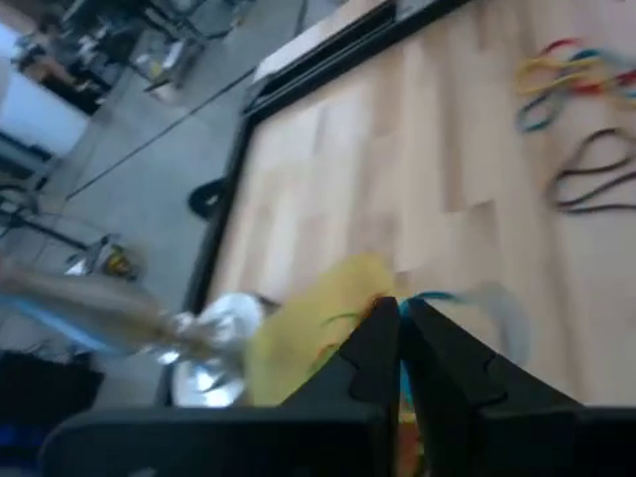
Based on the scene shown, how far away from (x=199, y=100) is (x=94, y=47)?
1.567 metres

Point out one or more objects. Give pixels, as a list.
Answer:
- blue band (467, 304)

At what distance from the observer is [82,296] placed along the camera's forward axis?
1.088 feet

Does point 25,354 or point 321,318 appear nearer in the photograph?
point 321,318

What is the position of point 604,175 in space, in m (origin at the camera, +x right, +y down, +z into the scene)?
(0.196, -0.043, 0.273)

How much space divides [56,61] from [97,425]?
17.848 feet

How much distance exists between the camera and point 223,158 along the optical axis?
2832mm

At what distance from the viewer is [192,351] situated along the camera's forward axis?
38.8 cm

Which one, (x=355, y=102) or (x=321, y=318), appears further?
(x=355, y=102)

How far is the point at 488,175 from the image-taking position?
0.340 metres

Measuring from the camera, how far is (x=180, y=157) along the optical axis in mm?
3335

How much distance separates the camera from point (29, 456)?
7.439 ft

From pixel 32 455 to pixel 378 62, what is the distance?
2.639 m

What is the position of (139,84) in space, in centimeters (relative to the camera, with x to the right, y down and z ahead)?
(-200.1, -174.9, 509.3)

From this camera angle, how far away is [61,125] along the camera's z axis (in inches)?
198.11

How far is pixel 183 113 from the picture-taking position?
378.8cm

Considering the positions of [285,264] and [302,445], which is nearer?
[302,445]

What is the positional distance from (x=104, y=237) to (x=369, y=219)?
3451mm
